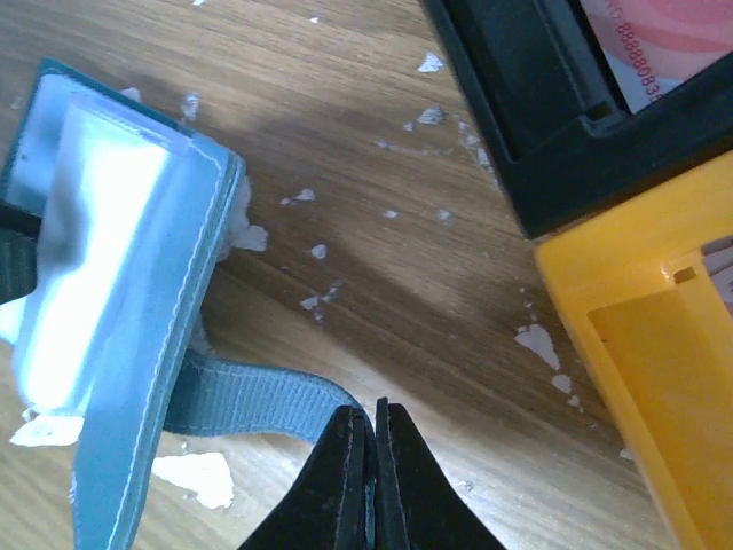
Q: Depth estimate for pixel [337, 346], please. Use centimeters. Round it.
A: 14 centimeters.
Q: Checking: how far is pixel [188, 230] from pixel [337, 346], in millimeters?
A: 54 millimeters.
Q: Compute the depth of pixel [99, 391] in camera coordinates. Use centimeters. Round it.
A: 13 centimeters.
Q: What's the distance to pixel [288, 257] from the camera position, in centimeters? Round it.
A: 14 centimeters.
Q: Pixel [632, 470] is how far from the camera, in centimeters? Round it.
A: 11 centimeters.
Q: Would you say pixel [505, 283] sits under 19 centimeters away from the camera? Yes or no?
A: Yes.
